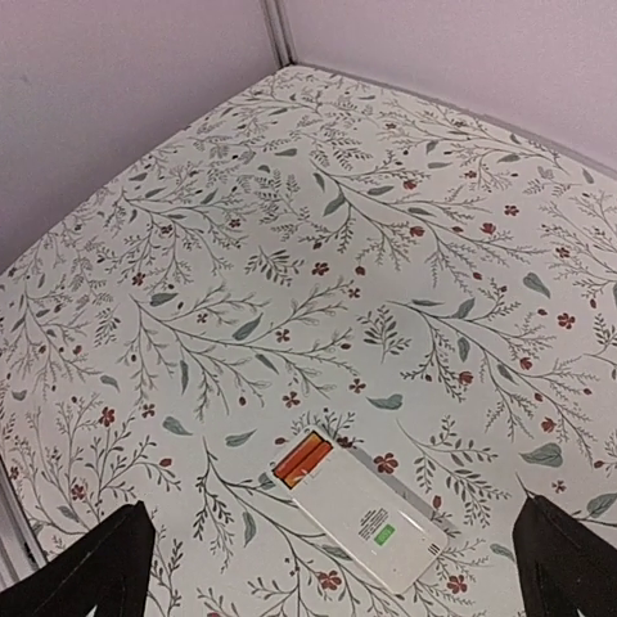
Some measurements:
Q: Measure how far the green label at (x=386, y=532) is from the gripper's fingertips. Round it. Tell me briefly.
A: The green label at (x=386, y=532) sits 0.22 m from the gripper's fingertips.
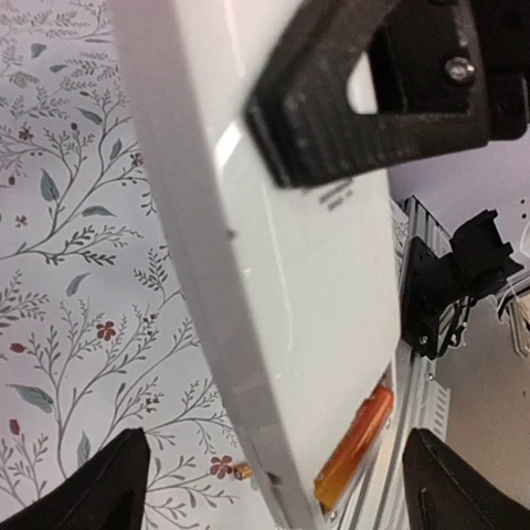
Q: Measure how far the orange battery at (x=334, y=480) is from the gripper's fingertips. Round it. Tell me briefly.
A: The orange battery at (x=334, y=480) sits 0.02 m from the gripper's fingertips.
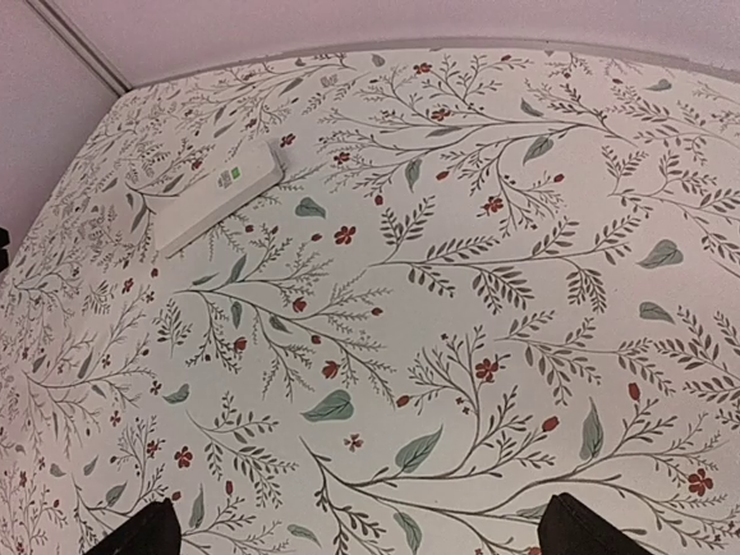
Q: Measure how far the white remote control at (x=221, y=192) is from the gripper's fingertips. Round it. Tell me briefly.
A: The white remote control at (x=221, y=192) sits 0.34 m from the gripper's fingertips.
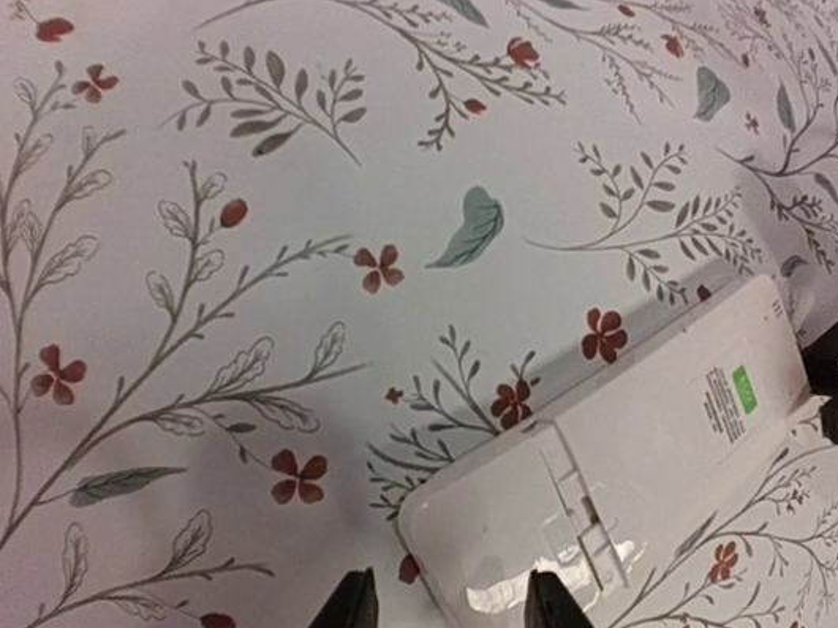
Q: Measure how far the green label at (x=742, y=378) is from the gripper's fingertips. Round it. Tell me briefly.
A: The green label at (x=742, y=378) sits 0.11 m from the gripper's fingertips.
